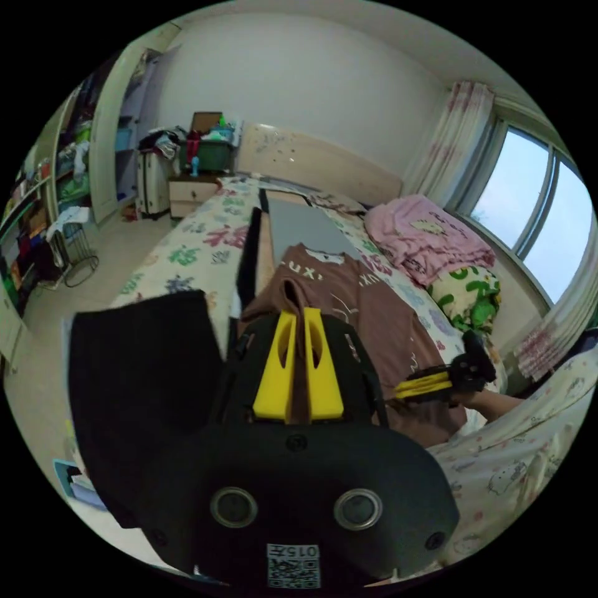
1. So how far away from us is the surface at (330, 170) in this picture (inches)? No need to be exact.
87in
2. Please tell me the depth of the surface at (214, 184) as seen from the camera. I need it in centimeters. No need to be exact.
162cm
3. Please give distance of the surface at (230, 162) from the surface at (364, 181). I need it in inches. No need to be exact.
83in
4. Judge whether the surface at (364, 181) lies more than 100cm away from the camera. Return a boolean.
True
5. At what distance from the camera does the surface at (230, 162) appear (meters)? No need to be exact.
1.88m
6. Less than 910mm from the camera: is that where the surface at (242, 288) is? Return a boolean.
True
